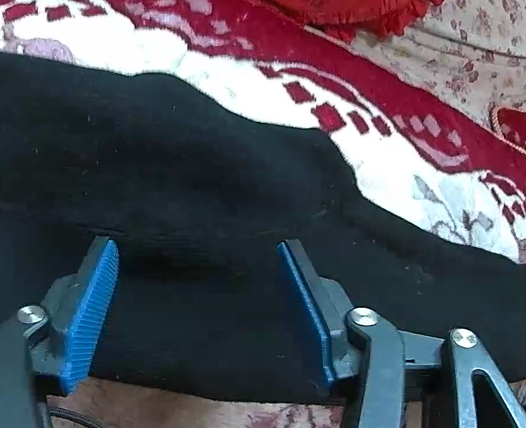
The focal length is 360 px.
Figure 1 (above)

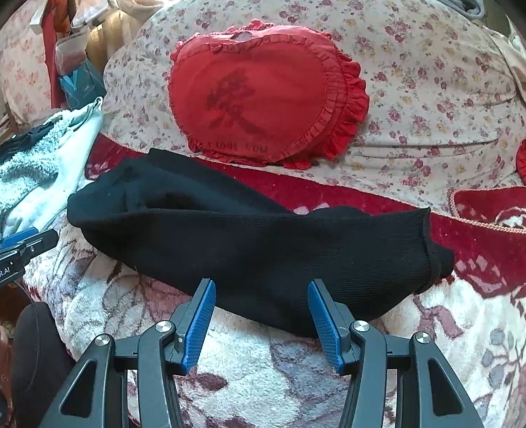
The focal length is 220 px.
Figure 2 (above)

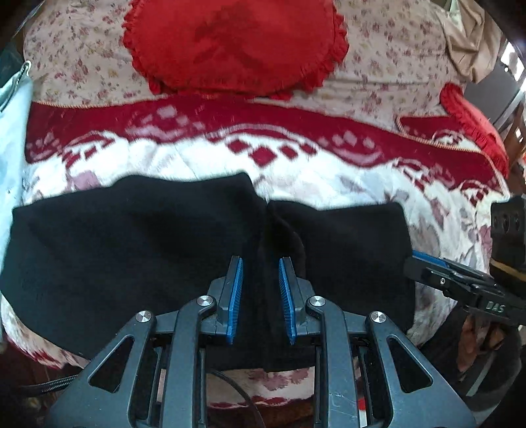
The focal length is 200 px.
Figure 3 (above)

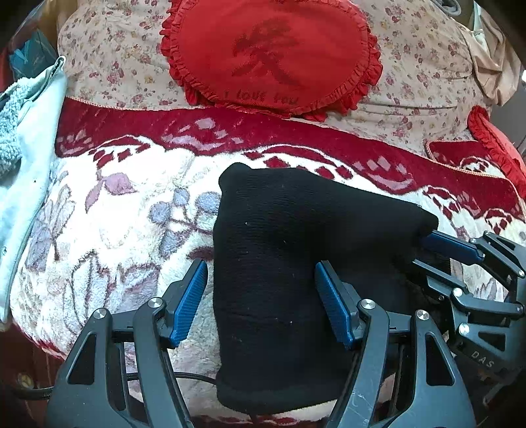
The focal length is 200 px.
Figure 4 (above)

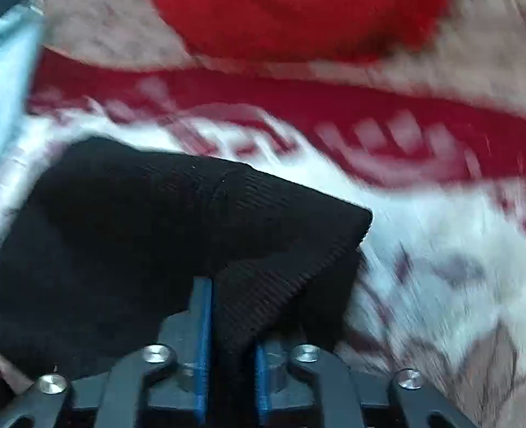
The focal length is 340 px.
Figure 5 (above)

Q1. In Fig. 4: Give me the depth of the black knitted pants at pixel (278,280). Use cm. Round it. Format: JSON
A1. {"estimate_cm": 10}

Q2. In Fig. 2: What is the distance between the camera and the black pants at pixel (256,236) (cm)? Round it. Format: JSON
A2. {"estimate_cm": 18}

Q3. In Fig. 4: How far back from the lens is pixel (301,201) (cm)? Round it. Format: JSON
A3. {"estimate_cm": 12}

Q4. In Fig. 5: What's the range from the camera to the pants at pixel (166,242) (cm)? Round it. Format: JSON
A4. {"estimate_cm": 14}

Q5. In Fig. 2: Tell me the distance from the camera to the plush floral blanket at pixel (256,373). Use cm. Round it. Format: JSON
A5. {"estimate_cm": 15}

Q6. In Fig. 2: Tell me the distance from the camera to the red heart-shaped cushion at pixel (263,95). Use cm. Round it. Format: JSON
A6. {"estimate_cm": 34}

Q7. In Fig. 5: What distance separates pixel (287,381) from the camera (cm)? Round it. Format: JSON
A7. {"estimate_cm": 8}

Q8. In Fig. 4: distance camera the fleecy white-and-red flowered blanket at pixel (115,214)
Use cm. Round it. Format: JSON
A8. {"estimate_cm": 17}

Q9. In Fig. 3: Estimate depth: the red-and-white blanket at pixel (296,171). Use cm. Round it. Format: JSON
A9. {"estimate_cm": 21}

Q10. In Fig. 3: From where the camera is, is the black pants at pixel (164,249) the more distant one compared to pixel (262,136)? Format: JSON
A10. {"estimate": false}

